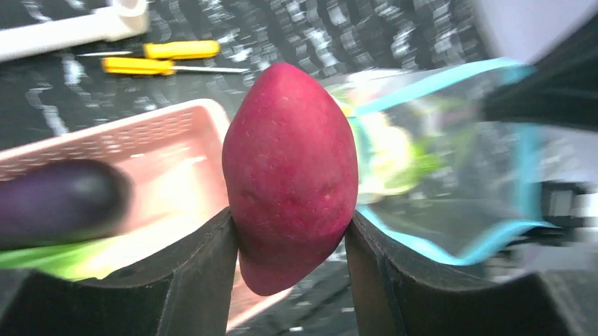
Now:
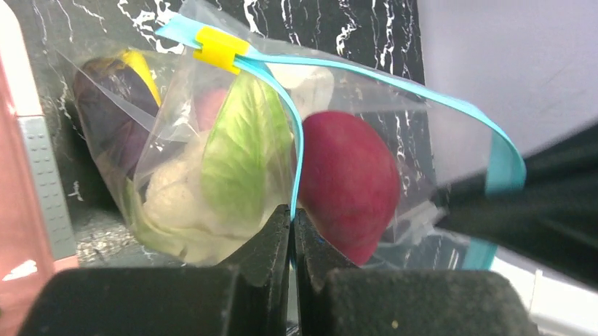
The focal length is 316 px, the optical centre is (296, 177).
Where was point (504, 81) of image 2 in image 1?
[585, 17]
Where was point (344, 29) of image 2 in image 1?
[401, 32]
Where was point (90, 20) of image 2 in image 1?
[234, 94]
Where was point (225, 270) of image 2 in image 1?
on the gripper
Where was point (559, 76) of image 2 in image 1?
out of view
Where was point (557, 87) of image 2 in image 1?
out of view
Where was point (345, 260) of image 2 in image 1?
on the gripper
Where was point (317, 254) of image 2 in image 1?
on the gripper
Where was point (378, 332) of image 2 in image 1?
on the gripper
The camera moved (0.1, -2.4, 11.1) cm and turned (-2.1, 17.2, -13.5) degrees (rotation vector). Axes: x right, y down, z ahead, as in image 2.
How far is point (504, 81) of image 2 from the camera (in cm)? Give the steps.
Same point in image 1: (585, 17)
Lens distortion: small
Without the rotation = (585, 17) rotated by (2.1, -17.2, 13.5) degrees = (471, 85)
Parallax in x = 471 - 504 = -33 px
Pixels from centre = 471 - 296 = 175 px
Depth = (focal length * move right - pixels from centre * move ahead) / parallax = (316 * 0.1 - 175 * 11.1) / (-33) = (31.6 - 1942.5) / (-33) = -1910.9 / (-33) = 57.9 cm
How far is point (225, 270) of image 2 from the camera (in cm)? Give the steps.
Same point in image 1: it moves with the camera, so can't triangulate
Depth: about 3.5 cm
